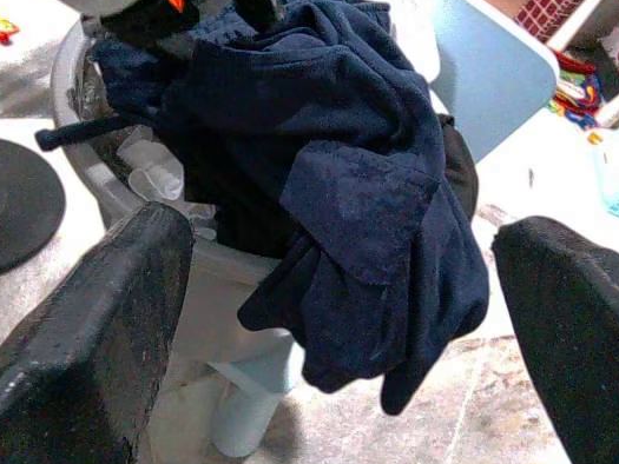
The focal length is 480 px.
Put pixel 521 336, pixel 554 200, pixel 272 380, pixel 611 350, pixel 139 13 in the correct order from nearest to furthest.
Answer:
pixel 611 350, pixel 521 336, pixel 139 13, pixel 272 380, pixel 554 200

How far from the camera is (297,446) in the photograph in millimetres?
793

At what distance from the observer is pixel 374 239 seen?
0.752 ft

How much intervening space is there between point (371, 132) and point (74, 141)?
19.9cm

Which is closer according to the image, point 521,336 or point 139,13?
point 521,336

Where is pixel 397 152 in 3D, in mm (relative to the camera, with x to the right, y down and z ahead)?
(45, -40, 241)

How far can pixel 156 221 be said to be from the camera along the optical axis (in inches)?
3.45

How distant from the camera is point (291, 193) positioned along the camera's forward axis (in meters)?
0.251

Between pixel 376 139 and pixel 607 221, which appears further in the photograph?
pixel 607 221

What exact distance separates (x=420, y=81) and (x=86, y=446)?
237 mm

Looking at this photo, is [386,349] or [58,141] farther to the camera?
[58,141]

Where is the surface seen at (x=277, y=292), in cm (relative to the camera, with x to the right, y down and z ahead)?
(-1.8, 3.4, 26.8)

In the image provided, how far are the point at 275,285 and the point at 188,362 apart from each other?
0.598 meters

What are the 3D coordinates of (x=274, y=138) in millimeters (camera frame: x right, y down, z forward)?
(-20, -52, 265)

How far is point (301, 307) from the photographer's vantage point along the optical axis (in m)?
0.262

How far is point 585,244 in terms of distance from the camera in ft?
0.265

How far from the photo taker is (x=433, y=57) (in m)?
0.428

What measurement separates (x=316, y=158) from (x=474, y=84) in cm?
31.9

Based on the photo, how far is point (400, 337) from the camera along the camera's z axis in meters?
0.251

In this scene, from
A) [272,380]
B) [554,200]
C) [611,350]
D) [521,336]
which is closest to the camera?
[611,350]

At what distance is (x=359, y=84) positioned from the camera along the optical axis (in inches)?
9.58

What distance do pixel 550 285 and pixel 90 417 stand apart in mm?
75

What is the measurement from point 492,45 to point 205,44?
1.073ft
